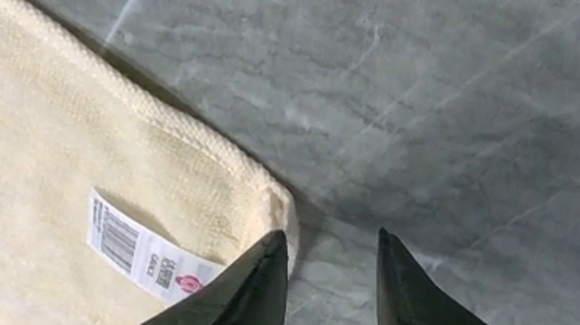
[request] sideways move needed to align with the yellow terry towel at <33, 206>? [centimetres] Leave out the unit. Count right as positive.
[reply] -10.4
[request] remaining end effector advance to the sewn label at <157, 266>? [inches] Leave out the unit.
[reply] 0.8
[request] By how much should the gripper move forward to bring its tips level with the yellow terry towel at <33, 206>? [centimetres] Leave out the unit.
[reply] 4.1
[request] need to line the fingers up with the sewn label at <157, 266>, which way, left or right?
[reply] left
